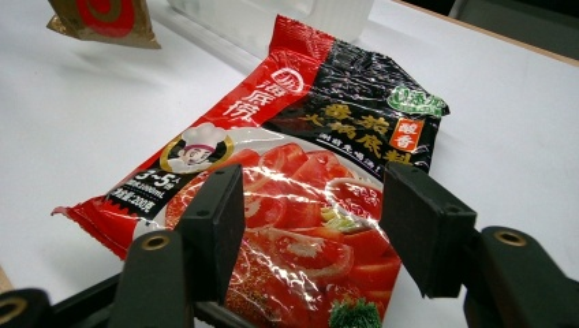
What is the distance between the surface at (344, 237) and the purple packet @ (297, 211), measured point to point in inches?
I don't see the purple packet anywhere in the frame.

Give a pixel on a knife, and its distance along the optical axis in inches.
I can't find the knife in this picture.

